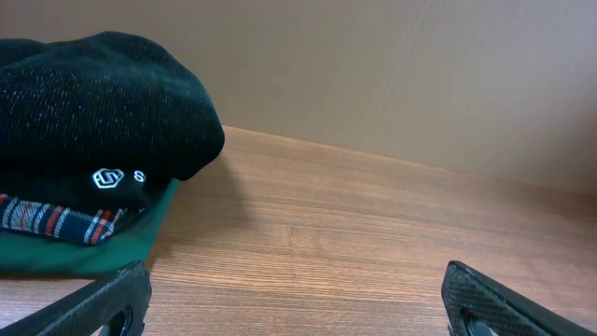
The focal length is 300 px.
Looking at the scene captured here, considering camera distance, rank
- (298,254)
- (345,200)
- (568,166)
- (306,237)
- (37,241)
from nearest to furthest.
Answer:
(37,241)
(298,254)
(306,237)
(345,200)
(568,166)

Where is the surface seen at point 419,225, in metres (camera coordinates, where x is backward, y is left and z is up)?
(-0.473, -0.188, -0.089)

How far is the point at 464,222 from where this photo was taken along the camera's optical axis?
0.52 meters

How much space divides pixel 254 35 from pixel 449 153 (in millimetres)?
500

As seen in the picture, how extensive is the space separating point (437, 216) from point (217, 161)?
1.239ft

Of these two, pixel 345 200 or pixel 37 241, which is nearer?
pixel 37 241

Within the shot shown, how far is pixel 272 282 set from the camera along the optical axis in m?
0.31

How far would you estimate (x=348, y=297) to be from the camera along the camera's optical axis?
0.32 metres

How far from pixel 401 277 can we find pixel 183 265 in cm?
24.9

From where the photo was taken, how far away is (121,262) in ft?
0.88

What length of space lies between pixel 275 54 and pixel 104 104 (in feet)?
1.16

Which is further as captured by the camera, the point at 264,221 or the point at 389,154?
the point at 389,154

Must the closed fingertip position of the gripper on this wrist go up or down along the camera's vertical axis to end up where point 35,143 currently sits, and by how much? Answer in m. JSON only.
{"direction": "up", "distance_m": 0.053}

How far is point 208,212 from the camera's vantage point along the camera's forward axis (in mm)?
375

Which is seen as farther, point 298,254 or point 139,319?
point 298,254

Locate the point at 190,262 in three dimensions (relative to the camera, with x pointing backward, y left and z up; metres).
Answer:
(-0.304, 0.109, -0.095)

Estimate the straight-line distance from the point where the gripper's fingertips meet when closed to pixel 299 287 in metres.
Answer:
0.23

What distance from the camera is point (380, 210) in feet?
1.58

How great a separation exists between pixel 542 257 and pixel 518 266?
0.262 feet

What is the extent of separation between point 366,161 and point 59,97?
519 millimetres

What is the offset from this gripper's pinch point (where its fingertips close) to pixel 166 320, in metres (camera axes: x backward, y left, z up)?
(-0.154, 0.109, -0.092)

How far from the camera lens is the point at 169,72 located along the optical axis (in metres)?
0.32

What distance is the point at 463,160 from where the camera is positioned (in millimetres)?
713

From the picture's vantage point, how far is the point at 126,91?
0.857ft

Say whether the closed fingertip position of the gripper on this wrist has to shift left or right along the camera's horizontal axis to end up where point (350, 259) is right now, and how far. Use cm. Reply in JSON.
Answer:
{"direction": "right", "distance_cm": 6.3}

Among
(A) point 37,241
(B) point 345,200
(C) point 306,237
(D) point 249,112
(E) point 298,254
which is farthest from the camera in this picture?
(D) point 249,112

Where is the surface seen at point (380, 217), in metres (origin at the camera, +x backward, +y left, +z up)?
(-0.462, -0.124, -0.075)
